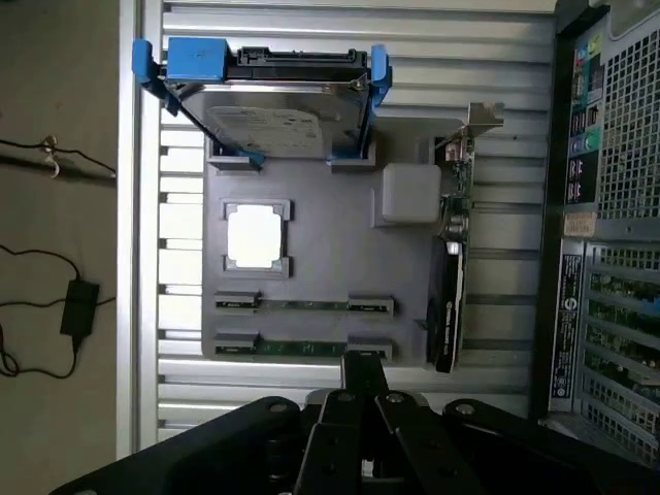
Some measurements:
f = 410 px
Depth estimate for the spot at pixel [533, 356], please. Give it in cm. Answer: 33.4
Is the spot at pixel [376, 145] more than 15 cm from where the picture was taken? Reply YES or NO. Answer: YES
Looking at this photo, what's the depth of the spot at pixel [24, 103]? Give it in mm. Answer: 1225
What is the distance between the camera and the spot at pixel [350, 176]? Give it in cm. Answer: 33.7
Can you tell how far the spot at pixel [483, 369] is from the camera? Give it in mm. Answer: 348
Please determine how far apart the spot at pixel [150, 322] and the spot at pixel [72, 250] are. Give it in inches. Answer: 41.7
